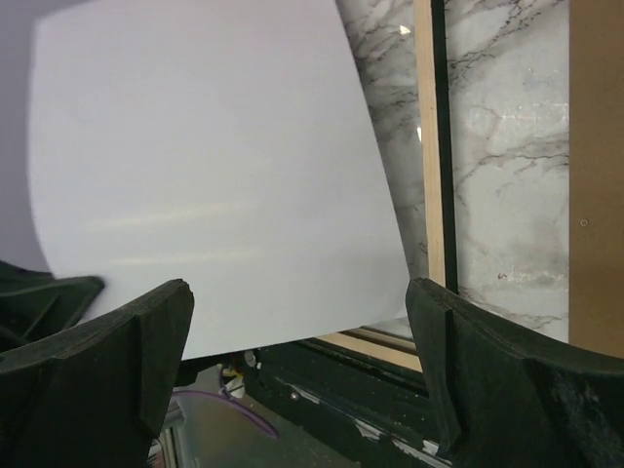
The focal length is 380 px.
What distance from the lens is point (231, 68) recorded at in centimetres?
33.0

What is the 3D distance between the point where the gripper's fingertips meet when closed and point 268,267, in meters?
0.195

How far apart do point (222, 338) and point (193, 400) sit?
1.829 feet

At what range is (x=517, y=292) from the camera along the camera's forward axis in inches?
11.35

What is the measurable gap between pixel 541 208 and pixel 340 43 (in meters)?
0.212

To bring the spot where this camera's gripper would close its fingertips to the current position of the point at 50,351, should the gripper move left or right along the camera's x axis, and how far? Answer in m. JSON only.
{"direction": "left", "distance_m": 0.049}

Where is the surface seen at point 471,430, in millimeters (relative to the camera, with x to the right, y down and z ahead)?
(38, 47, 91)

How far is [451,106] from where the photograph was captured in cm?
30.1

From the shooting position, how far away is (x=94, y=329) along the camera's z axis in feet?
0.306

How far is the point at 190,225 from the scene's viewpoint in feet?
1.096

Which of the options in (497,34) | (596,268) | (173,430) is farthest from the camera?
(173,430)

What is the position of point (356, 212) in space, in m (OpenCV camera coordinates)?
(0.037, -0.021, 0.339)

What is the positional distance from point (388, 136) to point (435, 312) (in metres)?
0.260

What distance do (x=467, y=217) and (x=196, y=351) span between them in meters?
0.265

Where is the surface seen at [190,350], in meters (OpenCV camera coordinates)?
(-0.114, 0.105, 0.350)

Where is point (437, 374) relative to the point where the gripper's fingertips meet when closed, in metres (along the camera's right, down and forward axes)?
(0.043, 0.023, -0.033)

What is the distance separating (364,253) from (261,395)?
0.363 m

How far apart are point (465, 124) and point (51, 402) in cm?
30.4

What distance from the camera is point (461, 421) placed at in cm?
9.7

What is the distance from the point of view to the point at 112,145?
33.0cm

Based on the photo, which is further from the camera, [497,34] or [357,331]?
[357,331]

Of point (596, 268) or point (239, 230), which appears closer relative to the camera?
point (596, 268)

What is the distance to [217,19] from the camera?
330 mm

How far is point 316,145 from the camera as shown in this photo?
0.334 metres

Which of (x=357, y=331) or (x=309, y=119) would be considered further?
(x=357, y=331)

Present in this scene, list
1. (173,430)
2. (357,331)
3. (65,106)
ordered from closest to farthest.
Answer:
1. (65,106)
2. (357,331)
3. (173,430)

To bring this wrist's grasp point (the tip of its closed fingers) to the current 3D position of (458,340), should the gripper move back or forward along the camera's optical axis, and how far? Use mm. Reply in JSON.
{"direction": "back", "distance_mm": 51}
